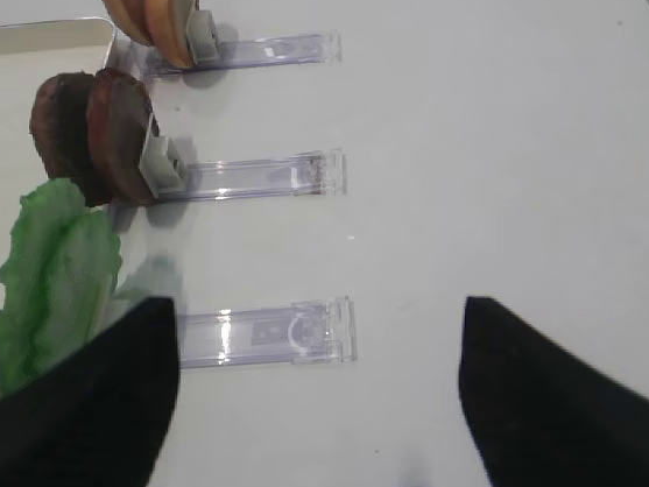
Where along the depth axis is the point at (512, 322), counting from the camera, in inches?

~4.2 inches.

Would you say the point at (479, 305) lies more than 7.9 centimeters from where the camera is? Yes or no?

Yes.

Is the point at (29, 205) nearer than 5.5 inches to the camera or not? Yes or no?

No.

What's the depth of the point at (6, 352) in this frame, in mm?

~247 millimeters.

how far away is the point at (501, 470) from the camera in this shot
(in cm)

~10.2 centimeters.

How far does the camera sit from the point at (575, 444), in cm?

~7.5 centimeters.

